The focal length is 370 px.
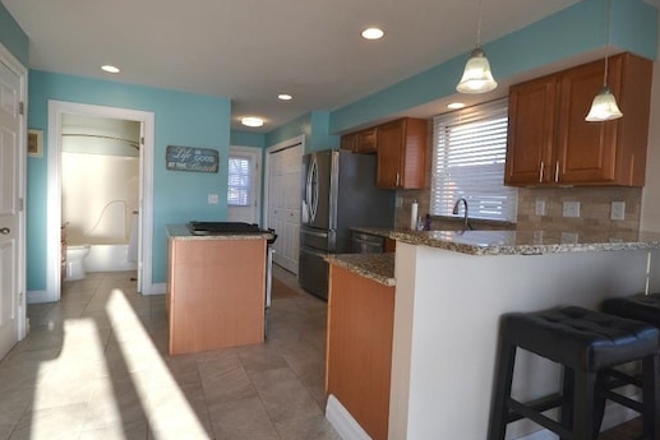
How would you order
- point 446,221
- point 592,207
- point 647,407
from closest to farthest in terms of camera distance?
point 647,407 → point 592,207 → point 446,221

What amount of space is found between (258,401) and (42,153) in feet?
11.1

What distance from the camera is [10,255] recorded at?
2.66 meters

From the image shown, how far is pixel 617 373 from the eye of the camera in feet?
5.70

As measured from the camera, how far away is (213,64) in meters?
3.32

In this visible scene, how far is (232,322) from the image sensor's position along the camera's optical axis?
9.69 feet

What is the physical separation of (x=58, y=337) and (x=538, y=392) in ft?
11.0

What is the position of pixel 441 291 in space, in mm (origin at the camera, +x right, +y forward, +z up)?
(427, 1440, -274)

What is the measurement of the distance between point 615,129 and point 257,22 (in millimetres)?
2303

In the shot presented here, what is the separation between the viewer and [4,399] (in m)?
2.07

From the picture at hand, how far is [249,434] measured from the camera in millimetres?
1860

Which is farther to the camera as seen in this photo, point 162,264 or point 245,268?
point 162,264

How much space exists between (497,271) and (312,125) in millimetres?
3843

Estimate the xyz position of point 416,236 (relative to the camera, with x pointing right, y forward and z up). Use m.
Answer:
(0.31, 1.35, -0.06)

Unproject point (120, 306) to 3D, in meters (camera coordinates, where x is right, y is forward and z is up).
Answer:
(-2.13, 3.79, -0.88)

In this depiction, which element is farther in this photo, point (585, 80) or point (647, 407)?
point (585, 80)

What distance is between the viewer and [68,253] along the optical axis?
466 centimetres

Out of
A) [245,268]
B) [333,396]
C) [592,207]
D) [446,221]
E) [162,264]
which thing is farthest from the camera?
[162,264]

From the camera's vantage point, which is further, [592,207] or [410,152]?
[410,152]

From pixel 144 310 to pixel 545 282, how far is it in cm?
351

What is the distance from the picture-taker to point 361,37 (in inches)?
105

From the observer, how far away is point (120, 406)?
6.73ft

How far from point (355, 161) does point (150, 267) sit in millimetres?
2629
